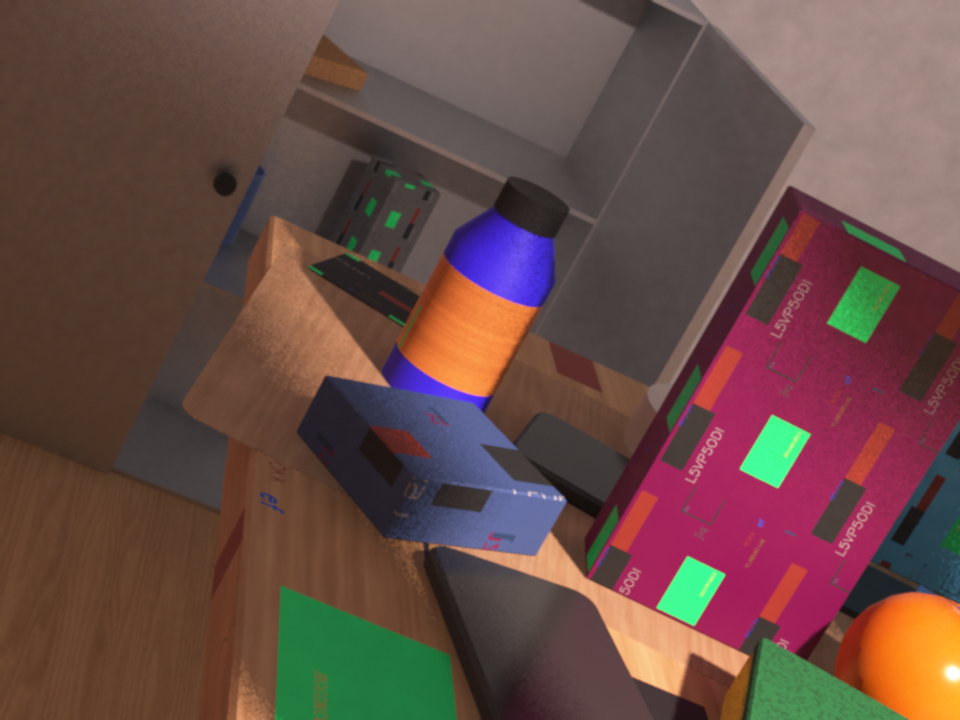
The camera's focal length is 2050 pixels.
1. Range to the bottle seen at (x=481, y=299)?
Roughly 86.4 centimeters.
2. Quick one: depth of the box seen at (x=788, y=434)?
Roughly 78.1 centimeters.
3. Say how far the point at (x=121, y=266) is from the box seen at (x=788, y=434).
Roughly 175.6 centimeters.
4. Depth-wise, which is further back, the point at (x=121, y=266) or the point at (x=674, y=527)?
The point at (x=121, y=266).
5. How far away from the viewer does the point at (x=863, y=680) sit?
Roughly 77.2 centimeters.
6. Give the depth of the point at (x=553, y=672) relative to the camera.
Roughly 69.5 centimeters.
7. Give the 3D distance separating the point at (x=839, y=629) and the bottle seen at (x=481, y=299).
Roughly 21.2 centimeters.
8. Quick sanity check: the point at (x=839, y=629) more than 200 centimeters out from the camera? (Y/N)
N.
